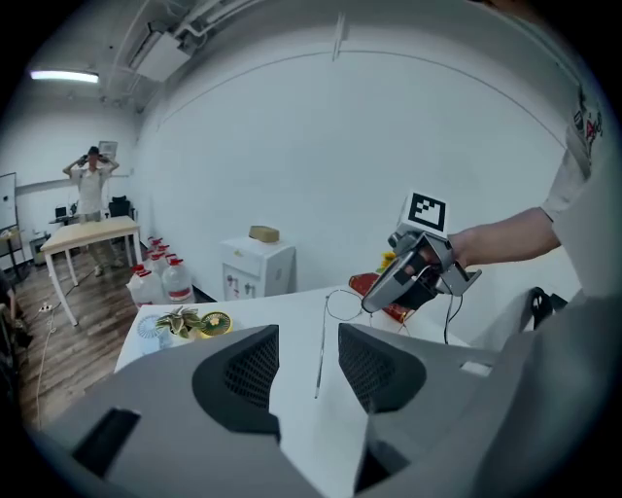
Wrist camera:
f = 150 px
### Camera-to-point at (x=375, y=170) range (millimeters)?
648 millimeters.

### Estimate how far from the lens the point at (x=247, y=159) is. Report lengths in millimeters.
That's 866 millimeters.

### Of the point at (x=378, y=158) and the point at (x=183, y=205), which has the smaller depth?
The nearer one is the point at (x=378, y=158).

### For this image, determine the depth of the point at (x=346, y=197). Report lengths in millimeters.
The camera is 726 millimeters from the point at (x=346, y=197).

